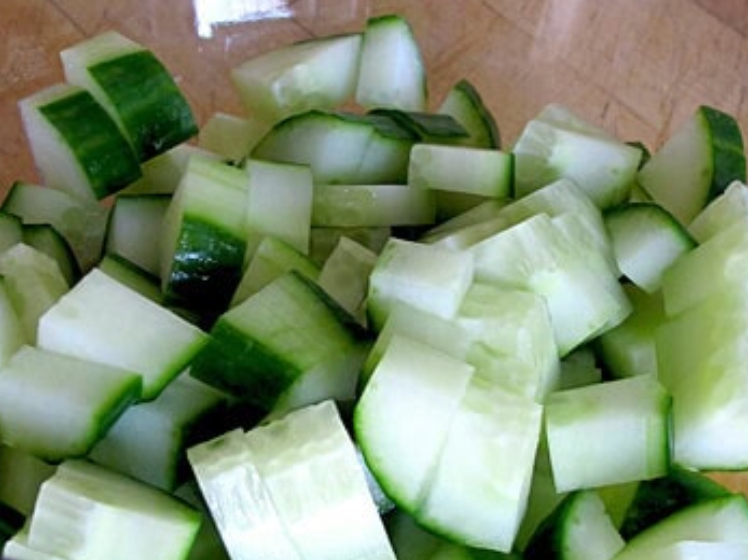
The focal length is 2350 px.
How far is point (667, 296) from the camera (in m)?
0.344
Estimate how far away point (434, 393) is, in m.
0.315
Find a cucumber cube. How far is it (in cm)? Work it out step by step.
Location: (111, 526)
Endpoints: (35, 502), (190, 548)
Size in pixels = sqrt((190 - 35)^2 + (548 - 502)^2) = 162 px
Actual size: about 2.1 cm
Distance from the camera = focal length * actual size / size in pixels = 2350 * 2.1 / 162 = 30.5 cm
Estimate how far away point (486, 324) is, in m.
0.326
